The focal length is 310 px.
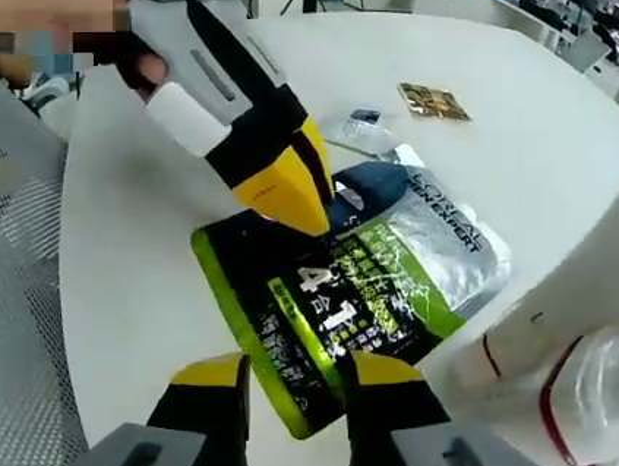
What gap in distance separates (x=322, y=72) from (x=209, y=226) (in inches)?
8.22

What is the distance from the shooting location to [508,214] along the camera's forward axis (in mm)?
185

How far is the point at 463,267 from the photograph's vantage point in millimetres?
155

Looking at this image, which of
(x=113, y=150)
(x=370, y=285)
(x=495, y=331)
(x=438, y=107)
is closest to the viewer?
(x=495, y=331)

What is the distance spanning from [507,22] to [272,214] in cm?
282.3

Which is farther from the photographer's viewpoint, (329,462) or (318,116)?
(318,116)

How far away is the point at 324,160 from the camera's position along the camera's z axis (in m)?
0.165

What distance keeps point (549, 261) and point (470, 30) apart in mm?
614

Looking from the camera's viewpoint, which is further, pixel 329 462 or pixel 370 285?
pixel 370 285

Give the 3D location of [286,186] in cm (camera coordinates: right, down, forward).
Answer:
(-1.0, -1.9, 12.6)

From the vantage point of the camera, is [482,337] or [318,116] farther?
[318,116]

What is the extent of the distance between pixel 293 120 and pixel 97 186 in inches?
5.68

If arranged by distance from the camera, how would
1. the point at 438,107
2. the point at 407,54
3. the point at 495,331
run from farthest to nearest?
the point at 407,54
the point at 438,107
the point at 495,331

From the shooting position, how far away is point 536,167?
0.222 m

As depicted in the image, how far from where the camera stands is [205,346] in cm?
12.7

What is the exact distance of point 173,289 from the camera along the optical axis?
0.463 ft

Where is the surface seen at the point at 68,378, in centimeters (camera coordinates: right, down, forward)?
(-12.4, 7.8, 11.1)

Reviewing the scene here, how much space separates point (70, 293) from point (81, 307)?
0.012m

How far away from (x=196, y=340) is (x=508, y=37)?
0.915 m

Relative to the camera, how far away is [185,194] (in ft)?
0.583

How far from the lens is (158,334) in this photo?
12.7 cm

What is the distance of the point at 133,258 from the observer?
14.9 centimetres

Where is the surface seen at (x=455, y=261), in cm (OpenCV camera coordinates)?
(8.1, 1.6, 15.7)
